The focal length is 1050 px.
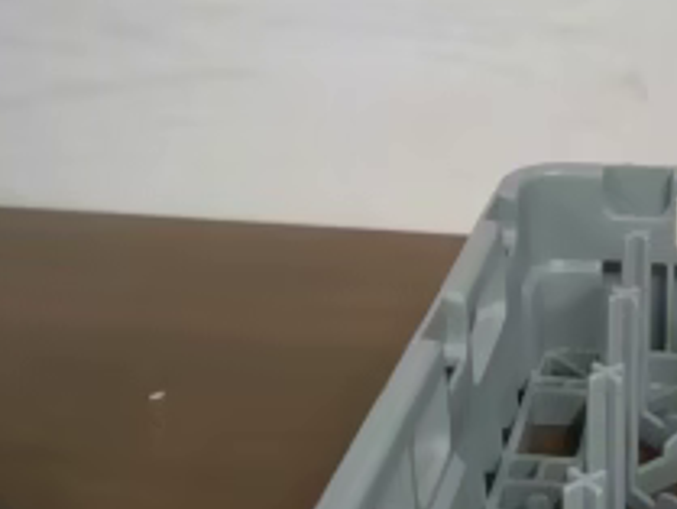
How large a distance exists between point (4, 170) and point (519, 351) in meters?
0.441

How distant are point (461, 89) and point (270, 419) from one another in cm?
23.8

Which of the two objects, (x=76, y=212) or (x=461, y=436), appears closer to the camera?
(x=461, y=436)

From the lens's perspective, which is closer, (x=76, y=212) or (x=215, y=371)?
(x=215, y=371)

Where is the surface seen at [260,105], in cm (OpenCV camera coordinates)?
(-4.2, -8.8, 66.6)

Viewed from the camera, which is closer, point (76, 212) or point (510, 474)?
point (510, 474)

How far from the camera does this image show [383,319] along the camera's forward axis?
22.01 inches

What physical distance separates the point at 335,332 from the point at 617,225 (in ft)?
0.565

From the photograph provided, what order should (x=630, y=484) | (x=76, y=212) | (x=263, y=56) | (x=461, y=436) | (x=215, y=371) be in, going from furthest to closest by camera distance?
(x=76, y=212), (x=263, y=56), (x=215, y=371), (x=630, y=484), (x=461, y=436)

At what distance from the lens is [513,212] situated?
414 mm

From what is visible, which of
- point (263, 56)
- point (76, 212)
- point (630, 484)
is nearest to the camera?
point (630, 484)

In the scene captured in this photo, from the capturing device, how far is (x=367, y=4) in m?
0.617

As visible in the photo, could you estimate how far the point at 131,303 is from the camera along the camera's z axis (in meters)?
0.608

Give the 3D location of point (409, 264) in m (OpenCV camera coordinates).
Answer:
(0.043, 0.006, 0.617)

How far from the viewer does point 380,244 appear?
0.646m

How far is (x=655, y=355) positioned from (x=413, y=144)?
25.1 cm

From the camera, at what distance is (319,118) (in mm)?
656

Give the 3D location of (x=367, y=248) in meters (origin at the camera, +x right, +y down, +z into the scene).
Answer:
(0.020, -0.004, 0.648)

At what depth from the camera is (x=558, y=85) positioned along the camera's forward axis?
0.592m

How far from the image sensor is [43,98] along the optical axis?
0.720m

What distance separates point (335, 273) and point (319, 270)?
0.012 metres

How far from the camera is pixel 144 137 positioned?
706 mm

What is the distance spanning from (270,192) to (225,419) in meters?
0.233
